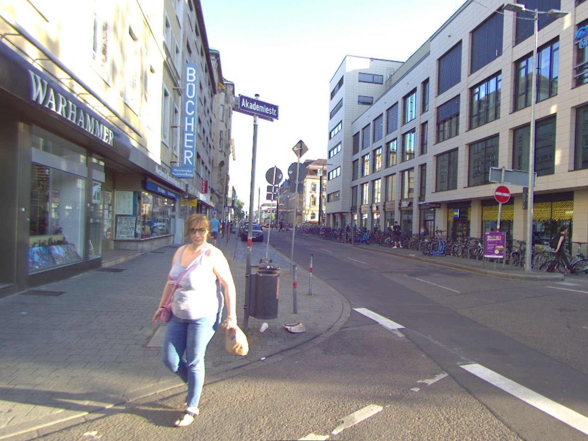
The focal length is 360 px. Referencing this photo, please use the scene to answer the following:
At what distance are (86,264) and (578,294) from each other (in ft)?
40.4

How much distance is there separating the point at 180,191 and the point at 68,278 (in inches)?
625

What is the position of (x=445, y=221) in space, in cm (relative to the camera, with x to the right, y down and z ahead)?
(1455, 13, 3403)

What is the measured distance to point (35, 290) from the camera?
6457 millimetres

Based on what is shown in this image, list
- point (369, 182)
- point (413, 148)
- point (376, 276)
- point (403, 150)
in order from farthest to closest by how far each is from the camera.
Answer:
point (369, 182), point (403, 150), point (413, 148), point (376, 276)

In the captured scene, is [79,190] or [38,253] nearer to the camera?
[38,253]

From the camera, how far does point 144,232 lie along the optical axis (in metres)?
15.3

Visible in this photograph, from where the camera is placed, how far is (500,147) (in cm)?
2460

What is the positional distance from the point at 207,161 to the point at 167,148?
865 inches

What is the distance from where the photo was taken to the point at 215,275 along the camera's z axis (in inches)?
374

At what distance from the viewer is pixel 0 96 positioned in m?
5.68

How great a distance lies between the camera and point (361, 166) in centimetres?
5923

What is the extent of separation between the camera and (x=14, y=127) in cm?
625

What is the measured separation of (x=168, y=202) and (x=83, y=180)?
12287mm

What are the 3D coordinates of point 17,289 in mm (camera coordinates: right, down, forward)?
(-4773, 1146, 6426)

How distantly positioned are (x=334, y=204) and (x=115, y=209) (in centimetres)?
5663

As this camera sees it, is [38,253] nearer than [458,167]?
Yes

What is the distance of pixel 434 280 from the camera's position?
987 centimetres

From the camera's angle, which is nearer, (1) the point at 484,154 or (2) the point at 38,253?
(2) the point at 38,253

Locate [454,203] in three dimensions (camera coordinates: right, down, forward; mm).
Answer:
(14695, -1482, 32512)

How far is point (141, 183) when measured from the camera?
47.2 ft

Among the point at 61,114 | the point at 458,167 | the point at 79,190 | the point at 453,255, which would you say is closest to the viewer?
the point at 61,114

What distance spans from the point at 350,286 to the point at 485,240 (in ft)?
20.8
